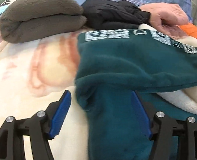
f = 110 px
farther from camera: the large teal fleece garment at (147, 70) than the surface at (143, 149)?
yes

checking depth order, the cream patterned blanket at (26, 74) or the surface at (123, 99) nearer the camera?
The closer one is the surface at (123, 99).

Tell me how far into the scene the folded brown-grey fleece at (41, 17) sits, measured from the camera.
Approximately 24.3 centimeters.

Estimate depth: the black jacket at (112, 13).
It's about 29.6 centimeters away.

